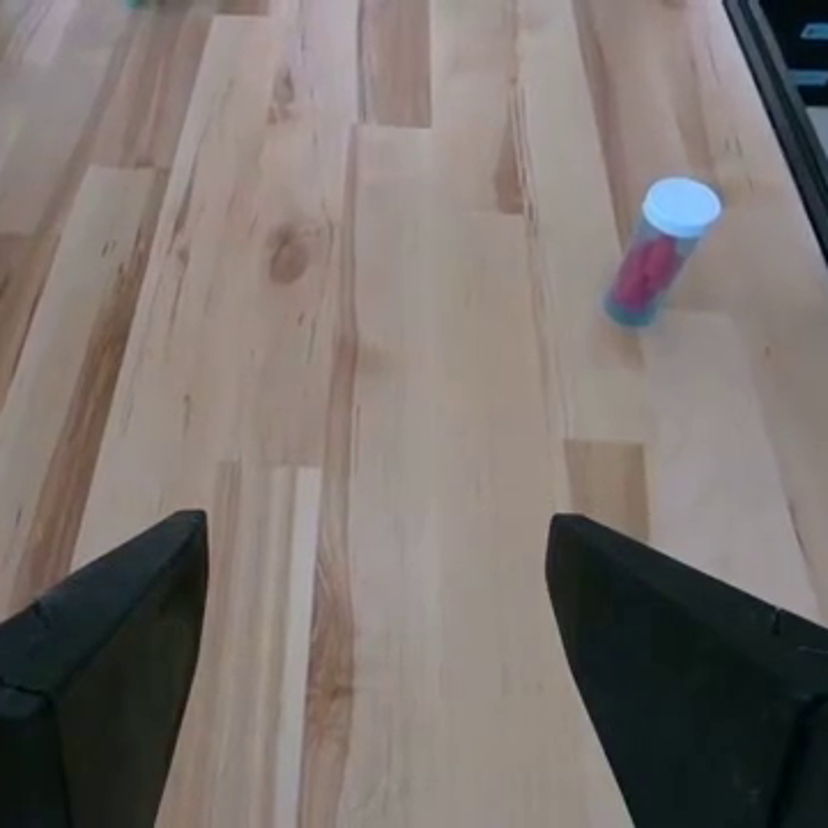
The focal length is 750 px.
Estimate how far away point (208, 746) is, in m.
0.237
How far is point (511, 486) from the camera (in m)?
0.285
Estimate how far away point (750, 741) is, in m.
0.066
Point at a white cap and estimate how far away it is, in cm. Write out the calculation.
Position in the image: (679, 208)
Edge pixels: (649, 191), (712, 223)
Size in pixels = sqrt((712 - 649)^2 + (223 - 191)^2) = 71 px
True size: about 2.6 cm
Distance = focal length * true size / size in pixels = 750 * 2.6 / 71 = 27.5 cm
